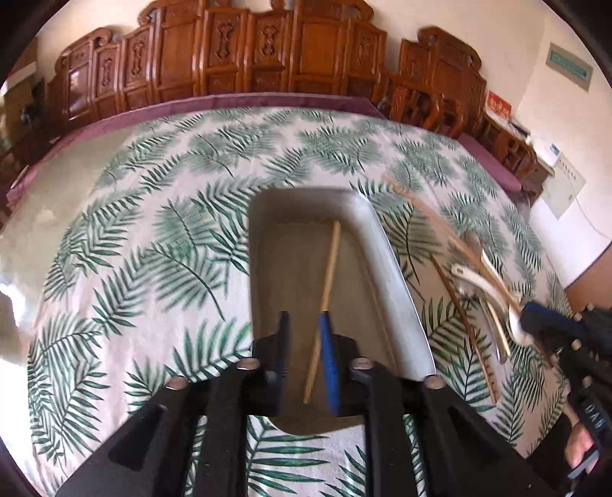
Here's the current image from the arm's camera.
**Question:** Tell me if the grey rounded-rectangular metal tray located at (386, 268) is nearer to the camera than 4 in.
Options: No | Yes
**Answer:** No

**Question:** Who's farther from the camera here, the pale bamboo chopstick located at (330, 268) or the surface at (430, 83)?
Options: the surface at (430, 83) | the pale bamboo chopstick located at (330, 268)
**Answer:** the surface at (430, 83)

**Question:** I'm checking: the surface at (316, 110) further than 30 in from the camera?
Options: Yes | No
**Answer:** No

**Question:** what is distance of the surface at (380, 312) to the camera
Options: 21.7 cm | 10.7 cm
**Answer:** 21.7 cm

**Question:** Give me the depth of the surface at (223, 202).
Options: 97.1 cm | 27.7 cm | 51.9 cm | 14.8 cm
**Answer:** 27.7 cm

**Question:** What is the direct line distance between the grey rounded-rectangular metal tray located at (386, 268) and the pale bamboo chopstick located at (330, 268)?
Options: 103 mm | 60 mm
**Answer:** 60 mm

